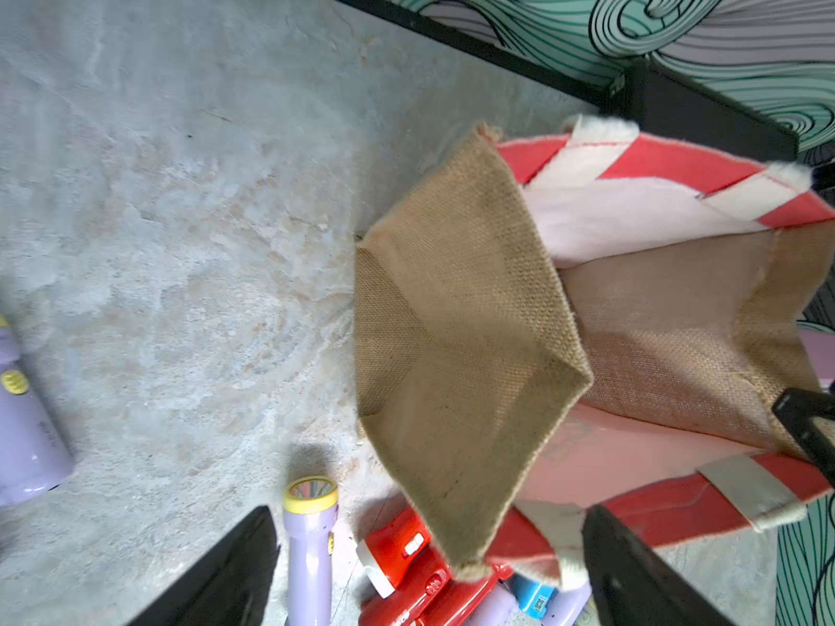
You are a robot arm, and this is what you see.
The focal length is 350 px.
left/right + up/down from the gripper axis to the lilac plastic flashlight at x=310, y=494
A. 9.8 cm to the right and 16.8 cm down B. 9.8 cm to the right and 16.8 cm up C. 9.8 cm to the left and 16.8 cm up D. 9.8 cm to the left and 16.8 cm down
D.
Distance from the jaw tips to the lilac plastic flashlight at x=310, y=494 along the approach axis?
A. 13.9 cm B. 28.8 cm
A.
